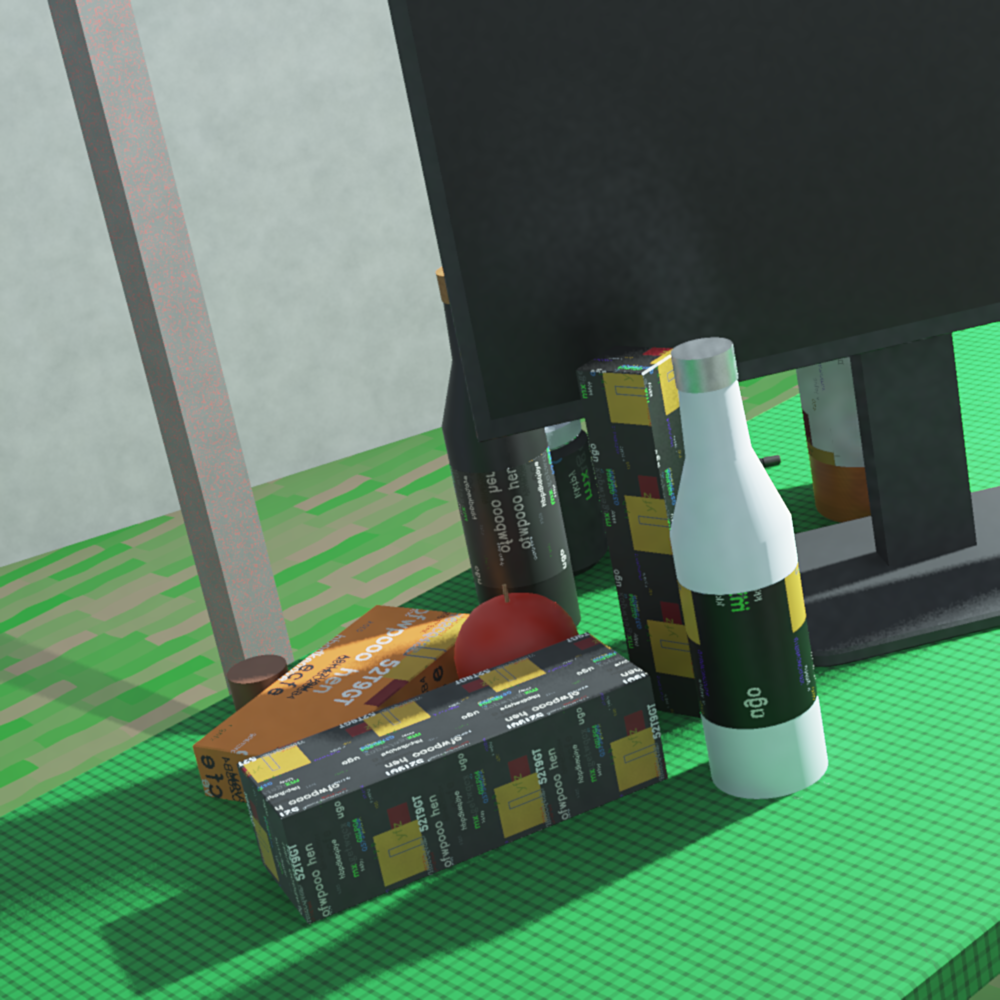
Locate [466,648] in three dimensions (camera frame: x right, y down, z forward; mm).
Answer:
(-19, 82, 1208)

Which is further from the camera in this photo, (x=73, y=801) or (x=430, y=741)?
(x=73, y=801)

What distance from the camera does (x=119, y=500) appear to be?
4032mm

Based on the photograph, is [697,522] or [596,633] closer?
[697,522]

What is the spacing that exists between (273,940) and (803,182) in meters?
0.50

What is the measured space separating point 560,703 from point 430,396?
10.266 ft

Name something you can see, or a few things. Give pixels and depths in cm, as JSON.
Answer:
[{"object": "box", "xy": [452, 774], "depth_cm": 107.9}]

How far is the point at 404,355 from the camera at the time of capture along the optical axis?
164.04 inches

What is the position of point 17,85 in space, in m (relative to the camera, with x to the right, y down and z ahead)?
(-0.831, -0.714, 3.754)

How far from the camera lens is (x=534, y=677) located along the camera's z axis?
1.13 meters

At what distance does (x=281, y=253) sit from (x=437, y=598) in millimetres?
2688

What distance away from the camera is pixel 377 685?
4.022 ft

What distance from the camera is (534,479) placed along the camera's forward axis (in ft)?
4.20

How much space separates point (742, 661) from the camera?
1069 millimetres

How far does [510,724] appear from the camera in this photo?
1.09 m

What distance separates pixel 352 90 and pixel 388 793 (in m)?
3.06

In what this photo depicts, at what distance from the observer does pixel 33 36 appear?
374.1 cm
